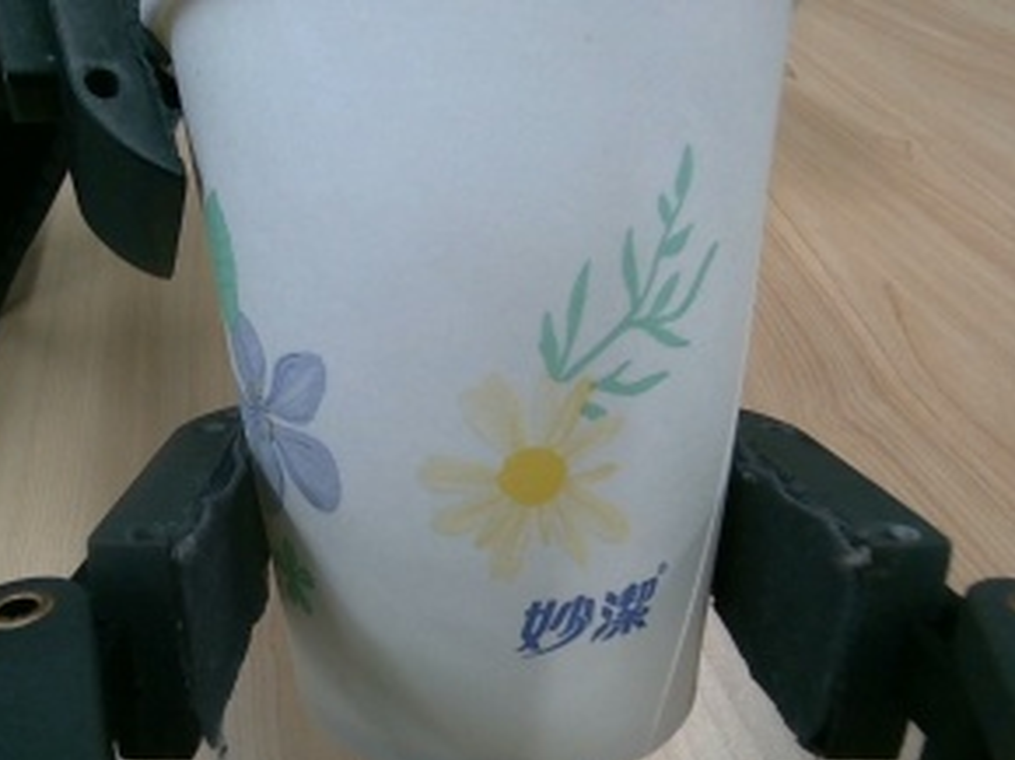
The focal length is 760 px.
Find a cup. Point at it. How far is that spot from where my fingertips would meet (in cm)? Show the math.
Where the fingertips would meet: at (477, 478), depth ≈ 11.2 cm
Cup: at (484, 351), depth ≈ 6.6 cm
Ahead = object depth − fingertip depth = 6.6 − 11.2 = -4.6 cm
Right of the fingertips ≈ -0.3 cm
Down from the fingertips ≈ -1.4 cm
Distance = √(ahead² + right² + down²) = √((-4.6)² + (-0.3)² + (-1.4)²) = 4.8 cm
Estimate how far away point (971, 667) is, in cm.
6.1
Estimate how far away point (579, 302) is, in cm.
6.5
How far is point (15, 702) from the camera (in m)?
0.057
